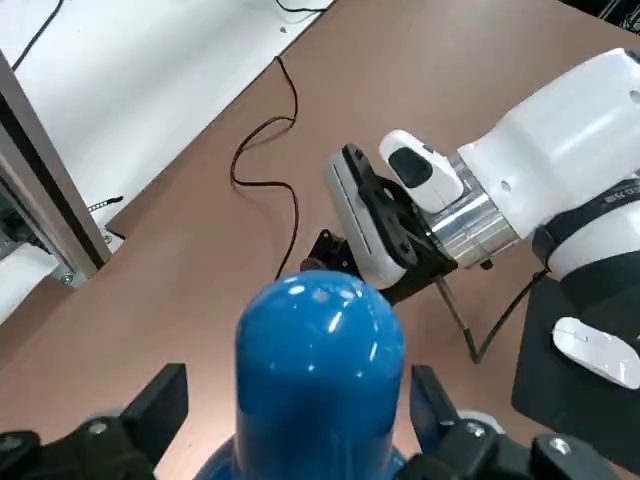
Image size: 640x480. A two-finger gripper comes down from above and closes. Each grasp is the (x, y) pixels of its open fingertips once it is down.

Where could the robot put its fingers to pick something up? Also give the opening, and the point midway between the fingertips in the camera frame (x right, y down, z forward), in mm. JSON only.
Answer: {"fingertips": [[495, 295], [522, 310]], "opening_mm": 32, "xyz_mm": [204, 63, 421]}

